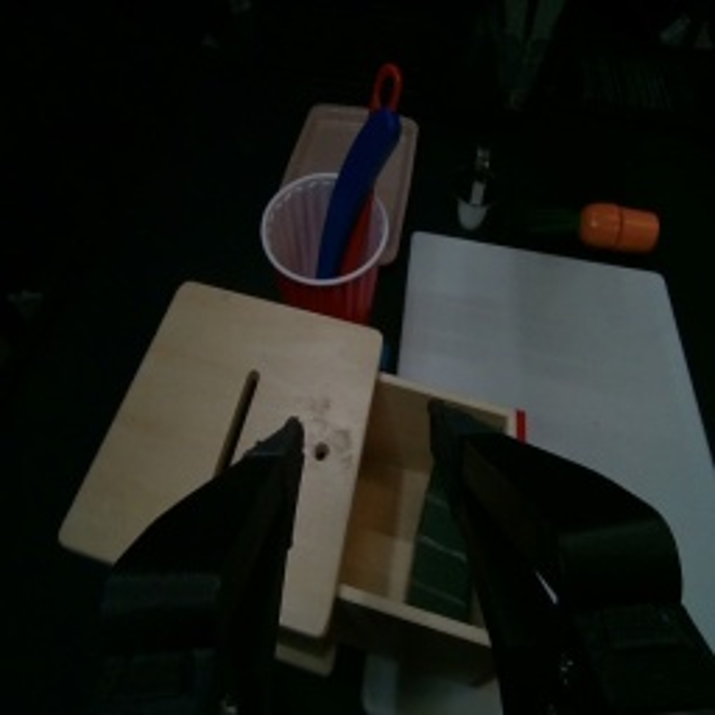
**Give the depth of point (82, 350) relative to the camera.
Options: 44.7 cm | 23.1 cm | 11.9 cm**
44.7 cm

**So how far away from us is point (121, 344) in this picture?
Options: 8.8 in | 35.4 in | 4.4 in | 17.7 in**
17.7 in

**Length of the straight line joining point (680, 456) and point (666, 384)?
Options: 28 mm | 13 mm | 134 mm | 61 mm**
61 mm

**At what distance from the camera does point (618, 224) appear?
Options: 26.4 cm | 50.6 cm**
50.6 cm

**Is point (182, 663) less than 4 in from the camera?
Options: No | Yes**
Yes

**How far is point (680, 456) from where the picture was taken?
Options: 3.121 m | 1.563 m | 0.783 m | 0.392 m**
0.392 m

